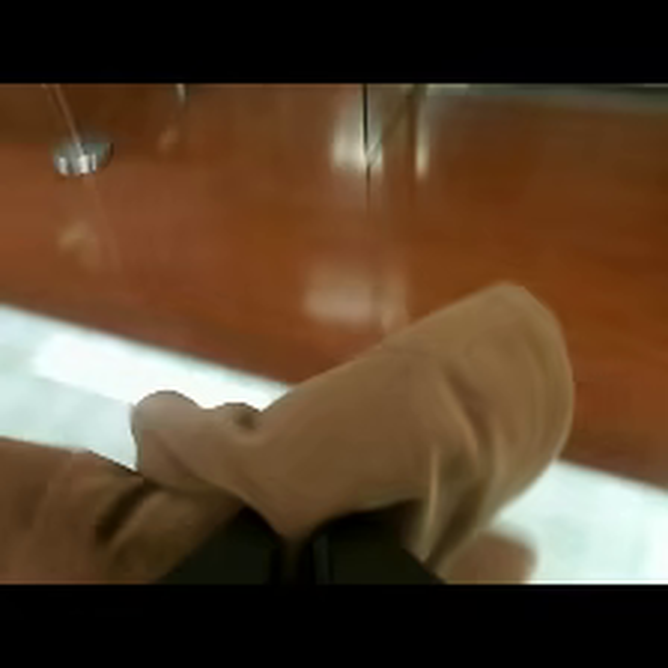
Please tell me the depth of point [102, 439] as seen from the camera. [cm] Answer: Around 79.0cm.
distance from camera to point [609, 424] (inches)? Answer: Somewhere near 28.7in.
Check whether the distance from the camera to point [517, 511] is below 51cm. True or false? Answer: False
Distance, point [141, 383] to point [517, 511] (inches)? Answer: Close to 18.2in.
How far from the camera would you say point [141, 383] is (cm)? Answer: Roughly 85.2cm from the viewpoint.
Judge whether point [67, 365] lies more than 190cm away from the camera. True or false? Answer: False
